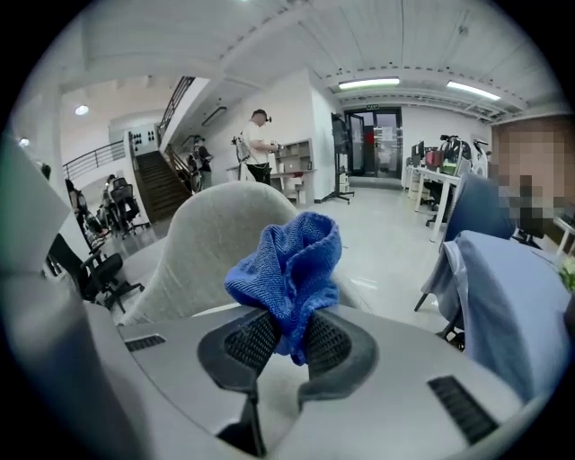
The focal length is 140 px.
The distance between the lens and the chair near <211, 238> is 26 cm.
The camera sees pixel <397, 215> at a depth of 198 cm.
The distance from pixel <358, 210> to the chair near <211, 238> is 250 cm.
